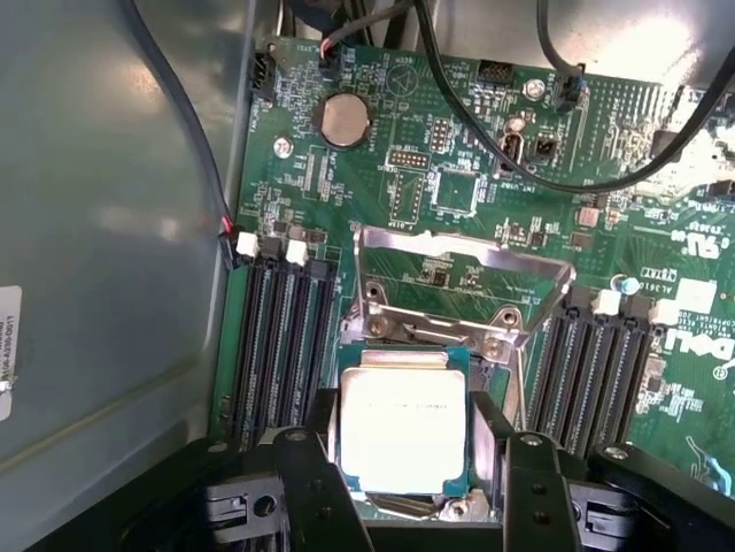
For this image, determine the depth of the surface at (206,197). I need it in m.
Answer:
0.171 m
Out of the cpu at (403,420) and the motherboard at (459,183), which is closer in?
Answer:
the cpu
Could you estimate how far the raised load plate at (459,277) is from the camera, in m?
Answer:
0.184 m
